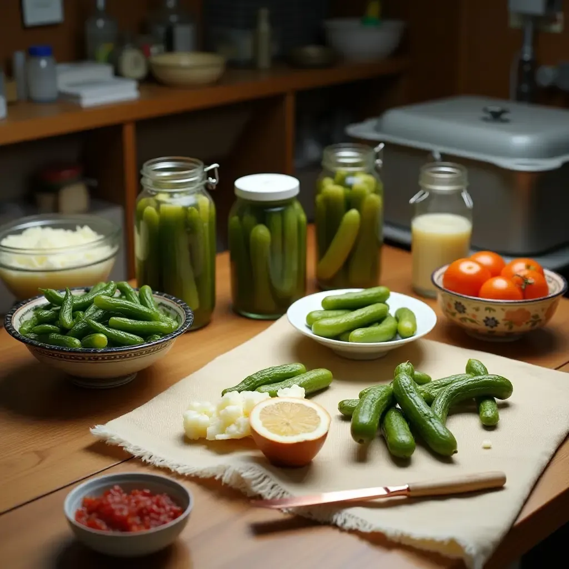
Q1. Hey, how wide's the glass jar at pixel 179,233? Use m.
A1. 0.096 m.

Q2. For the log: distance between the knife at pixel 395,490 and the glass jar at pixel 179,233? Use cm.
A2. 47.7 cm.

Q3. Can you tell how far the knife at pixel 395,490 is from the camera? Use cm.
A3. 125.8 cm.

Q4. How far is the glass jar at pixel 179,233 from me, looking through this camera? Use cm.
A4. 159.4 cm.

